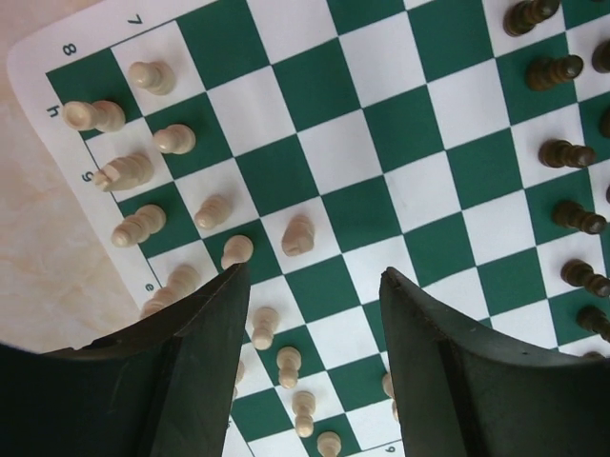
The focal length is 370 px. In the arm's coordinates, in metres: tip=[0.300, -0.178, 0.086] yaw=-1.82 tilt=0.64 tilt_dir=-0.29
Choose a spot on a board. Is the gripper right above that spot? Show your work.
Board: pixel (386, 121)
Where the gripper would land: (311, 250)
Offset right in the picture ~ 0.041 m
Offset up in the picture ~ 0.063 m
Picture right, in the arm's axes = (cos(yaw), sin(yaw)) = (cos(-1.82), sin(-1.82)) = (-0.247, -0.969)
Picture up, in the arm's axes = (-sin(yaw), cos(yaw)) = (0.969, -0.247)
Move = offset right * picture right + offset up * picture up = 0.041 * (-0.247, -0.969) + 0.063 * (0.969, -0.247) = (0.051, -0.055) m
Target = tip + move = (0.300, -0.178) + (0.051, -0.055) = (0.351, -0.233) m
Distance to move = sqrt(0.051**2 + (-0.055)**2) = 0.075 m
Lined up (within 0.02 m)? 0.075 >= 0.02, so no
